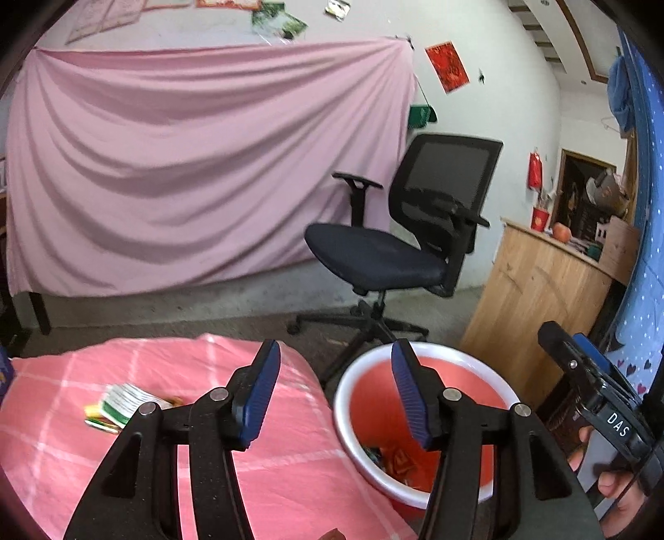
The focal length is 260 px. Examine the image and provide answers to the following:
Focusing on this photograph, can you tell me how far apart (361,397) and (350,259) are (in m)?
0.413

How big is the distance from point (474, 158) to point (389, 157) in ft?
1.416

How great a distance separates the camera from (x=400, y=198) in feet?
3.338

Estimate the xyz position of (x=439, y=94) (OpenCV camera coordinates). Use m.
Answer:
(0.621, -1.079, 1.093)

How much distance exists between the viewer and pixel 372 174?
1.070 metres

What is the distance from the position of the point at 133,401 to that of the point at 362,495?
0.227m

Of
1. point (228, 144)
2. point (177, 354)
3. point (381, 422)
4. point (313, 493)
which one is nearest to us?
point (313, 493)

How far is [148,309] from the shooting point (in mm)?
922

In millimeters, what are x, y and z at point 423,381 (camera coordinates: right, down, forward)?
(33, 36, 83)

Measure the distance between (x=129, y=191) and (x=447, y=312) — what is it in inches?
71.02

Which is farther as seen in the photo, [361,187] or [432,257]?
[361,187]

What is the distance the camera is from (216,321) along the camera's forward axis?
109.5 cm

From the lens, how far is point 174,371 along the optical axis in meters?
0.241

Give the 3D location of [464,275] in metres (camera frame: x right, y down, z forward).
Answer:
(1.078, -0.046, 1.896)

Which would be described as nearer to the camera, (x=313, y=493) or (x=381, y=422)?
(x=313, y=493)

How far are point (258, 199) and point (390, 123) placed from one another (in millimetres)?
689

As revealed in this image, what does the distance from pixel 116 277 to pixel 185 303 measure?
0.354 m

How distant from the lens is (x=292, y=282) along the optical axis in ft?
3.981

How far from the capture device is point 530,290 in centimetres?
58.0

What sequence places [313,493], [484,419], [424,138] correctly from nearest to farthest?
[484,419]
[313,493]
[424,138]

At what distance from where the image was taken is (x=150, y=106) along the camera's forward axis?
558 mm

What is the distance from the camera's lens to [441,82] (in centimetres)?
105.8

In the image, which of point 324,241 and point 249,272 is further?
point 249,272
